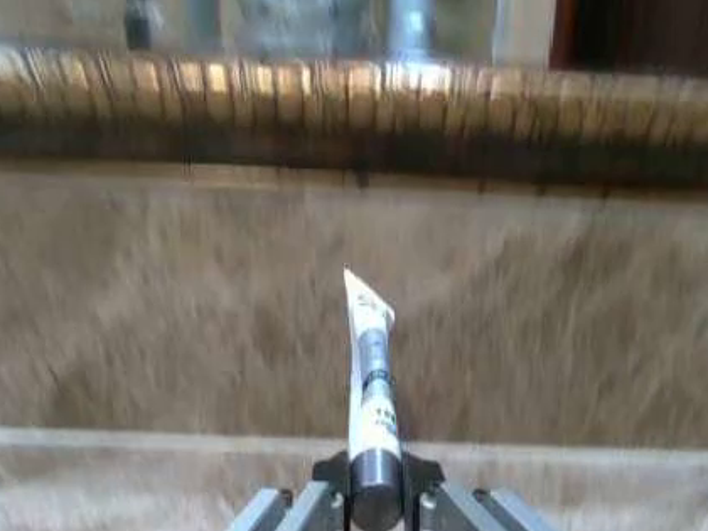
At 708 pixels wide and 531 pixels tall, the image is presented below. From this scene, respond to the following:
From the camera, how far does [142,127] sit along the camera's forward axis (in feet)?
1.046

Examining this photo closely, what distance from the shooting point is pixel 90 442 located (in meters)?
0.340

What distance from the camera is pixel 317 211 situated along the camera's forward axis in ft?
1.087

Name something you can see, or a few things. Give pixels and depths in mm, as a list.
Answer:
- tube (373, 383): 238 mm

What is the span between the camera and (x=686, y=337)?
0.342 metres

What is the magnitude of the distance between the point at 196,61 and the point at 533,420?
0.261 metres

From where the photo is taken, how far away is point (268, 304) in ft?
1.106

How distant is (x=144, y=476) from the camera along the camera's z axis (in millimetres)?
316

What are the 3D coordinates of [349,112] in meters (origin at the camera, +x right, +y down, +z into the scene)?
(-0.003, -0.065, 0.316)

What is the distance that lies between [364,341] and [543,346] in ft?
0.452

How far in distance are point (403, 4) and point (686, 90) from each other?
0.799 metres

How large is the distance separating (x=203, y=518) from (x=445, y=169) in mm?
202

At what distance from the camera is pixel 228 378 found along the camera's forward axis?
34.2 cm

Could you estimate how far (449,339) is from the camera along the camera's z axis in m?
0.341

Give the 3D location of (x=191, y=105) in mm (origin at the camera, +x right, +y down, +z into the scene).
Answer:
(-93, -68, 315)
